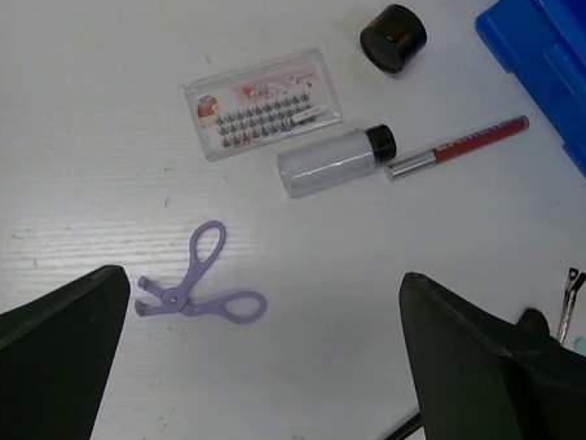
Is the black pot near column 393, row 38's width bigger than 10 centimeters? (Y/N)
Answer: N
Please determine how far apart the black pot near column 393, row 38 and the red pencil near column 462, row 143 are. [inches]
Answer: around 4 inches
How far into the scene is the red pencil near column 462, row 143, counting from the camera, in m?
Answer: around 0.43 meters
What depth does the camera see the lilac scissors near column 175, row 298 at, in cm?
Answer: around 40 centimeters
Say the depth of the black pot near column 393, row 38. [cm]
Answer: around 39 centimeters
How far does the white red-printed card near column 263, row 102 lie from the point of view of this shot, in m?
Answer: around 0.42 meters
